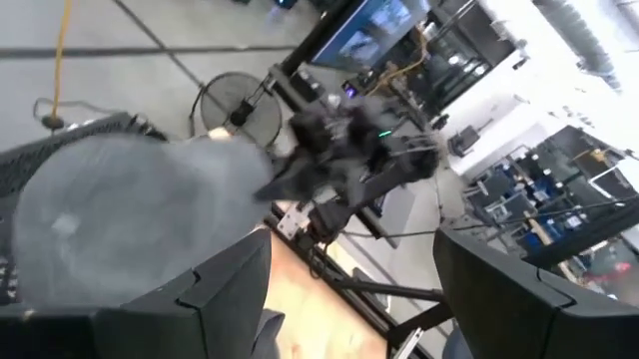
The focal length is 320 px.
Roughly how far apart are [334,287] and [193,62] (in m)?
2.66

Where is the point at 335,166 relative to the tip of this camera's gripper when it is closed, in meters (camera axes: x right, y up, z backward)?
(0.008, 0.040, -0.300)

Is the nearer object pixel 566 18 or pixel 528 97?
pixel 566 18

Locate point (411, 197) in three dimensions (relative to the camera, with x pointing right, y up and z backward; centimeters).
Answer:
(44.7, -7.5, -160.8)

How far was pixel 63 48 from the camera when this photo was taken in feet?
6.20

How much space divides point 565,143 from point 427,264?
3134 mm

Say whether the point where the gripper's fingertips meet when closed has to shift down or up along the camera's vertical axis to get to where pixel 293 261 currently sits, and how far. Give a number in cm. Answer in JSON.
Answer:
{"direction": "down", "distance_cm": 17.9}

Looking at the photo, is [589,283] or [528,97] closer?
[589,283]

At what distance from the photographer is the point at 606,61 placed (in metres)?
3.71

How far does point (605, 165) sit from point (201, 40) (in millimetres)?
5519

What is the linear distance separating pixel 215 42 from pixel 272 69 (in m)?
2.61

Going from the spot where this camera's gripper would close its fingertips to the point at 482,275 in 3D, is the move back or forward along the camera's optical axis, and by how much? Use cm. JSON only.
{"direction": "back", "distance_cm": 3.0}

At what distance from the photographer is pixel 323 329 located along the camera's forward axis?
0.74 m

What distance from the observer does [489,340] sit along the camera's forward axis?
77mm

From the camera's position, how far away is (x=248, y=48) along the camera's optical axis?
3950 mm

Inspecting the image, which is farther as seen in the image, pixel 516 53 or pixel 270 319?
pixel 516 53

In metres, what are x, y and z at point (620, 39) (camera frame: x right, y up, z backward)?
(3.262, 1.569, -3.503)

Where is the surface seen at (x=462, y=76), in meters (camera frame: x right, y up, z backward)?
(2.175, 1.648, -4.966)

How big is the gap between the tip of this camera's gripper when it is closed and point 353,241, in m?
2.81

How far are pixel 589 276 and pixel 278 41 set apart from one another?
17.744 ft

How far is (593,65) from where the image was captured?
3856 millimetres

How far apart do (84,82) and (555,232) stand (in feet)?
19.00

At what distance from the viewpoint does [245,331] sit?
81 mm

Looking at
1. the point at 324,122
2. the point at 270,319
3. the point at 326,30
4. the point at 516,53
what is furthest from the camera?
the point at 516,53

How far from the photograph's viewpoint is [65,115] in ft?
5.33

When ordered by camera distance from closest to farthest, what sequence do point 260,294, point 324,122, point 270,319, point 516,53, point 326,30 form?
point 260,294 < point 324,122 < point 270,319 < point 326,30 < point 516,53

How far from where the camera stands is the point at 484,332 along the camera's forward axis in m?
0.08
